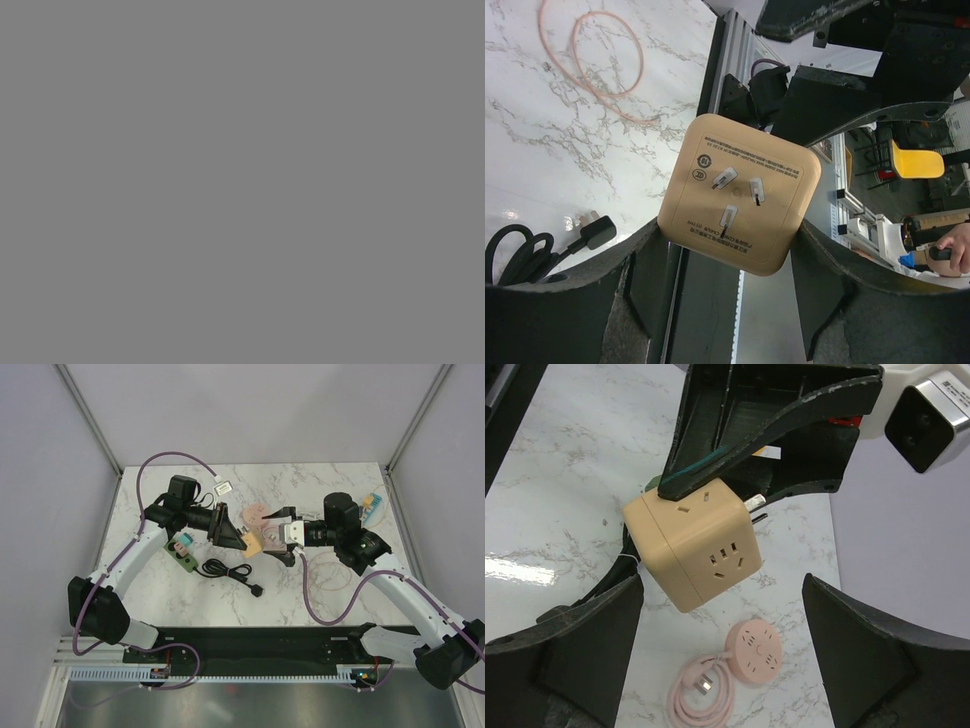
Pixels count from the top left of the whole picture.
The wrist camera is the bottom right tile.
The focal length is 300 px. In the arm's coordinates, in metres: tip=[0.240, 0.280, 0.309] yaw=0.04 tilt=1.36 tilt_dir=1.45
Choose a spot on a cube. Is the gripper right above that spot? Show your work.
Cube: at (694, 546)
Where the gripper would land: (700, 596)
Gap right in the image ≈ -0.020 m
Gap up in the image ≈ 0.016 m
Image right, in the arm's axes = (cos(yaw), sin(yaw)) = (cos(0.04), sin(0.04)) = (0.999, 0.040)
Image up, in the arm's axes = (-sin(yaw), cos(yaw)) = (-0.040, 0.999)
Move = gap right × image right + gap up × image up = -0.020 × (0.999, 0.040) + 0.016 × (-0.040, 0.999) = (-0.021, 0.015) m
Target = tip + move = (0.240, 0.280) + (-0.021, 0.015) = (0.219, 0.295) m
Distance to move = √((-0.021)² + 0.015²) = 0.026 m
Lined up (within 0.02 m)? 0.026 ≥ 0.02, so no
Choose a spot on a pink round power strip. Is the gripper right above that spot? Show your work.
Pink round power strip: at (754, 651)
Where the gripper would land: (700, 596)
Gap right in the image ≈ 0.255 m
Gap up in the image ≈ 0.008 m (measured in the arm's xy plane; from this camera angle, the point appears below the landing spot)
Image right, in the arm's axes = (cos(yaw), sin(yaw)) = (cos(0.04), sin(0.04)) = (0.999, 0.040)
Image up, in the arm's axes = (-sin(yaw), cos(yaw)) = (-0.040, 0.999)
Move = gap right × image right + gap up × image up = 0.255 × (0.999, 0.040) + 0.008 × (-0.040, 0.999) = (0.254, 0.018) m
Target = tip + move = (0.240, 0.280) + (0.254, 0.018) = (0.494, 0.298) m
Distance to move = √(0.254² + 0.018²) = 0.255 m
Lined up (within 0.02 m)? 0.255 ≥ 0.02, so no
